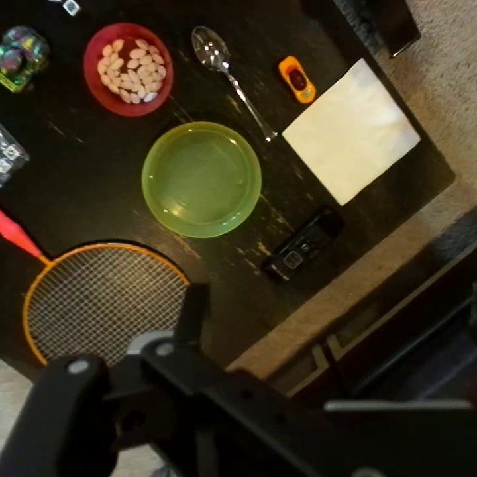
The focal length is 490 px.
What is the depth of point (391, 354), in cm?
114.9
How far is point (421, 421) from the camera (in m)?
0.093
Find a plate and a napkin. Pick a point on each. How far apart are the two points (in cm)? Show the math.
Plate: at (201, 179), depth ≈ 77.9 cm
Napkin: at (353, 132), depth ≈ 77.3 cm
Gap across the image ≈ 25.3 cm
Depth gap = 77.9 - 77.3 = 0.6 cm
Straight-line distance = √(gap across the image² + depth gap²) = √(25.3² + 0.6²) = 25.3 cm
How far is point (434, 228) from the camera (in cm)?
128.0
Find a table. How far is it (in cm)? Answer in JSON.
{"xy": [90, 199], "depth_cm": 77.3}
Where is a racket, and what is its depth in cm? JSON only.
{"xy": [106, 301], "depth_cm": 83.8}
